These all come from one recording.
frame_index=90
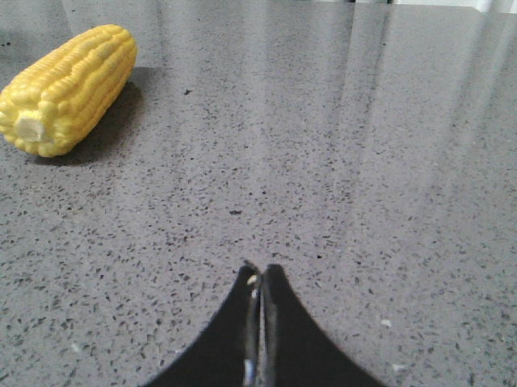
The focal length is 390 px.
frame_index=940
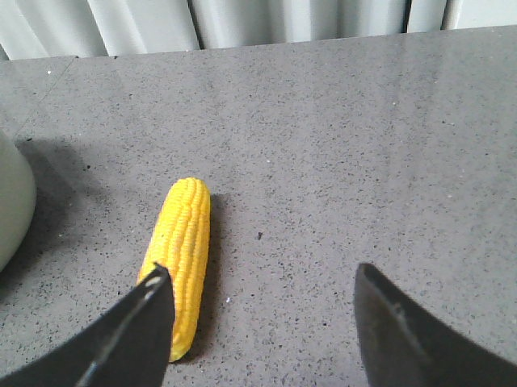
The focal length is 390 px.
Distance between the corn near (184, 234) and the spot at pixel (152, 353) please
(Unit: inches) 9 inches
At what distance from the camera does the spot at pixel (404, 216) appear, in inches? 14 inches
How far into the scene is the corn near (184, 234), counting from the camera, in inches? 12 inches
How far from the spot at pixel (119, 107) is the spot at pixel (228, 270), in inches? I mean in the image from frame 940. 12 inches
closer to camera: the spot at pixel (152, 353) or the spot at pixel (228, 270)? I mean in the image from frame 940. the spot at pixel (152, 353)
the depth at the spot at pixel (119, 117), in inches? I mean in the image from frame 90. 11 inches
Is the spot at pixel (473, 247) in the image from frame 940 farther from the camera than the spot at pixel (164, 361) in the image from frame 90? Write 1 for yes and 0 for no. 1
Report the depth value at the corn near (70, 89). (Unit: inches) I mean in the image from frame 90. 9 inches
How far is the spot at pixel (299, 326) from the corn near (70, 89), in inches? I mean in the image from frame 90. 8 inches
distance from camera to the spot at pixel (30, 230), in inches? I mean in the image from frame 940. 16 inches
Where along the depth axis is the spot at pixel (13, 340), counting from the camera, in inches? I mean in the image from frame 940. 13 inches
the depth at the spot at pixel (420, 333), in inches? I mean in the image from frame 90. 6 inches
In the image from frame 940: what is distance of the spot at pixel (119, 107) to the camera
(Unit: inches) 21 inches
